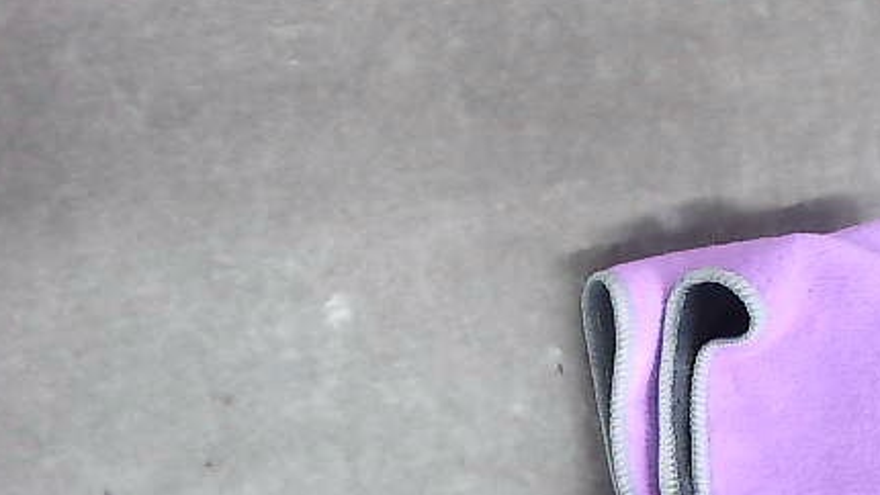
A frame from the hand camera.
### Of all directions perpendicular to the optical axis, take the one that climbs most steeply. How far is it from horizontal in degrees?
17

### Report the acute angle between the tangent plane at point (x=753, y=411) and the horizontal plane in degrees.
9

